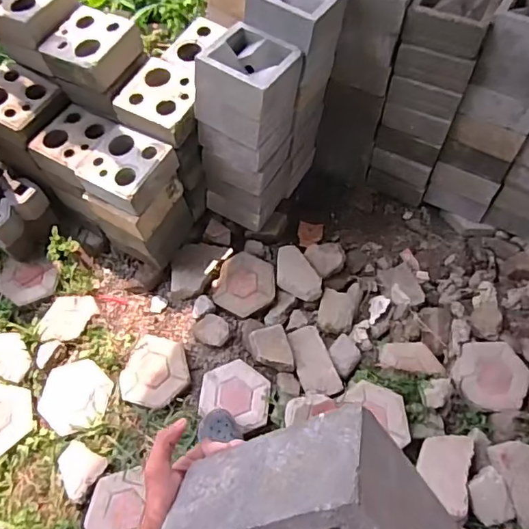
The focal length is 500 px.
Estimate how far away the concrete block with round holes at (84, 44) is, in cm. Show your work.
Edge pixels: (120, 16), (64, 80)
Actual span ≈ 23.2 cm
Span in pixels = √((120 − 64)² + (80 − 16)²) = 85 px
Distance = focal length × actual span / span in pixels = 500 × 23.2 / 85 = 136.5 cm
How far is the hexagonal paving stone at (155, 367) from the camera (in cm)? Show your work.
Edge pixels: (154, 335), (154, 409)
Actual span ≈ 21.4 cm
Span in pixels = 409 − 335 = 74 px
Distance = focal length × actual span / span in pixels = 500 × 21.4 / 74 = 144.6 cm
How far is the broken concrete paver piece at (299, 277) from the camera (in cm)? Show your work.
Edge pixels: (279, 248), (317, 299)
Actual span ≈ 20.3 cm
Span in pixels = √((317 − 279)² + (299 − 248)²) = 64 px
Distance = focal length × actual span / span in pixels = 500 × 20.3 / 64 = 158.6 cm
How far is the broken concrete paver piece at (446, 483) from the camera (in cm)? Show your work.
Edge pixels: (466, 436), (457, 521)
Actual span ≈ 22.8 cm
Span in pixels = √((466 − 457)² + (521 − 436)²) = 85 px
Distance = focal length × actual span / span in pixels = 500 × 22.8 / 85 = 134.1 cm
